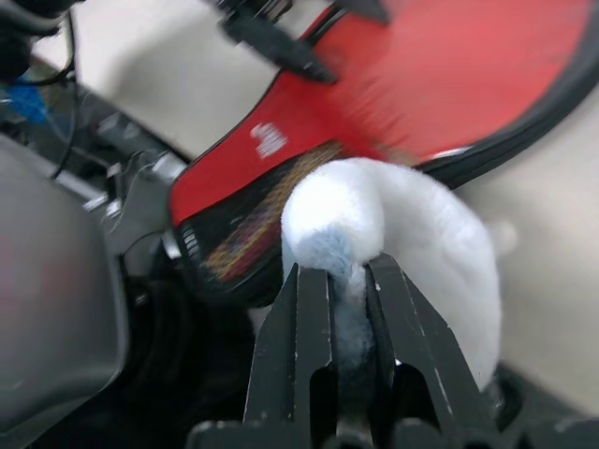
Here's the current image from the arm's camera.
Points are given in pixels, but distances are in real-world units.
Point (284, 303) and point (436, 273) are 50 mm apart.
The depth of the pale blue fluffy ball at (420, 253) is 102 mm.
From the look of it, point (563, 98) is 161 mm from the camera.
